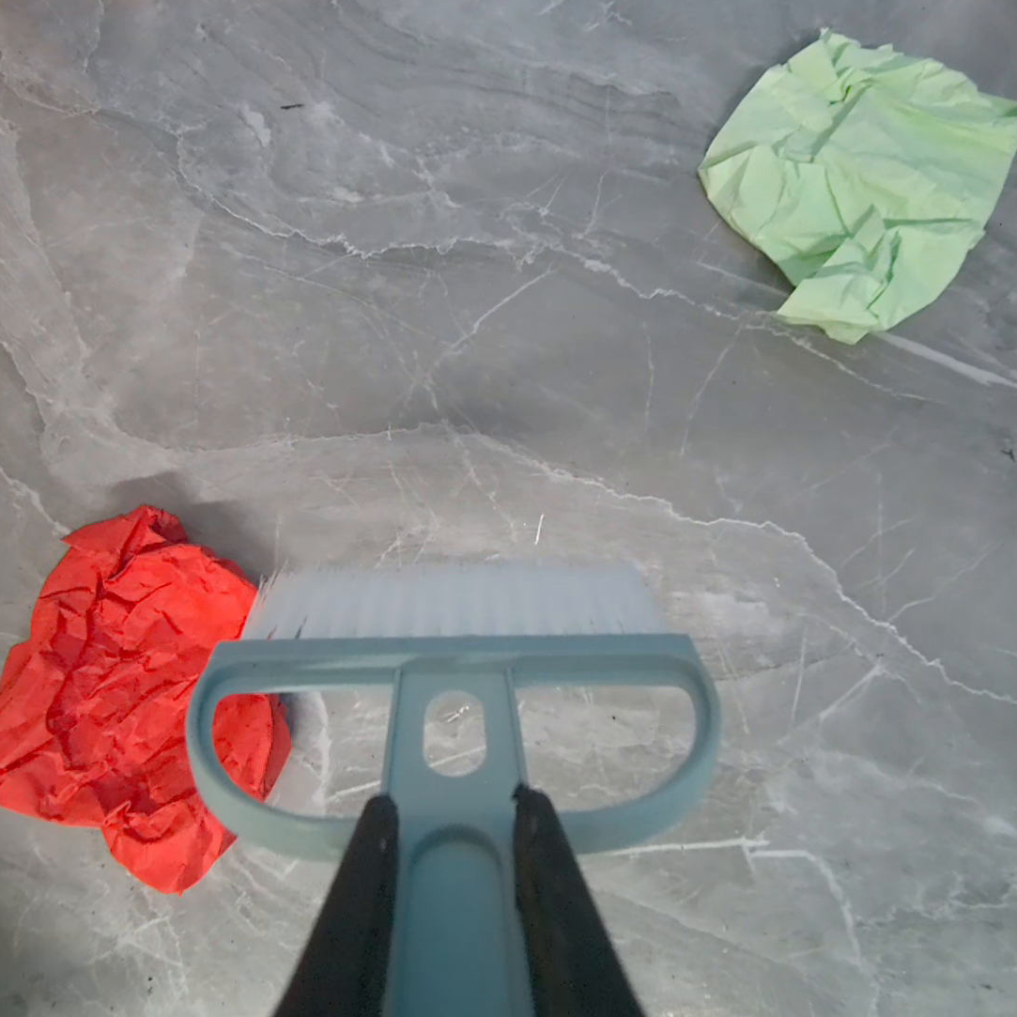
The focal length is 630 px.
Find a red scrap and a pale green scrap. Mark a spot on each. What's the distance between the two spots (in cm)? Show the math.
Red scrap: at (80, 755), depth ~ 21.6 cm
Pale green scrap: at (856, 164), depth ~ 25.9 cm
Difference in the image plane ~ 35.8 cm
Depth difference = 25.9 - 21.6 = 4.3 cm
Distance = sqrt(difference in the image plane**2 + depth difference**2) = sqrt(35.8**2 + 4.3**2) = 36.1 cm
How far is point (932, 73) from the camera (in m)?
0.27
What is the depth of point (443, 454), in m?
0.26
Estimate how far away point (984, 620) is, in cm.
23.4
